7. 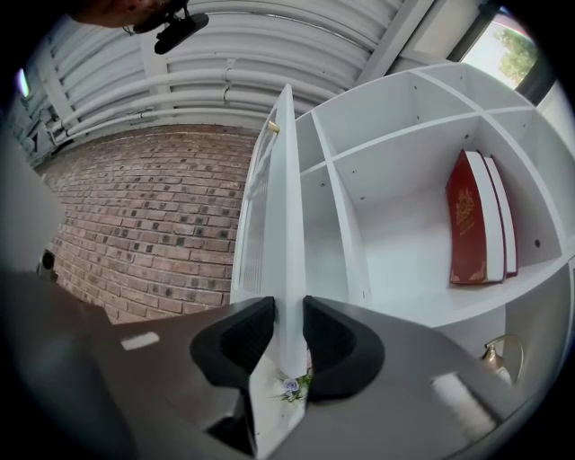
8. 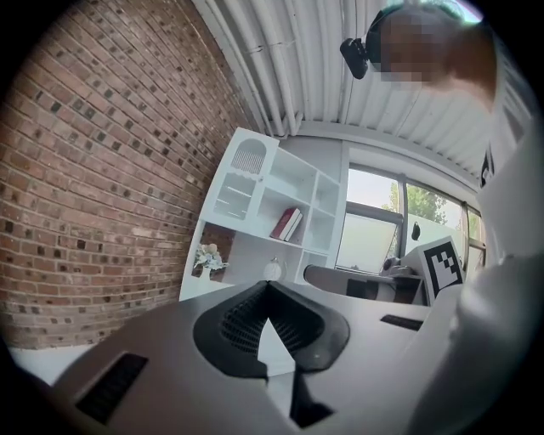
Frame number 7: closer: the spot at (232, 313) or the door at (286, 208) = the spot at (232, 313)
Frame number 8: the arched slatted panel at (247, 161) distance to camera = 30.1 inches
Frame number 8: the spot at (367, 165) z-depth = 60.6 inches
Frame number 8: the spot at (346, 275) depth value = 4.8 inches
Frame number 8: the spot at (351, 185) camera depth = 64.5 inches
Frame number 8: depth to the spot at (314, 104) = 49.2 inches
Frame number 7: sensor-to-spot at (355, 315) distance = 2.6 inches
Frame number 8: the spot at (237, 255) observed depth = 56.9 inches
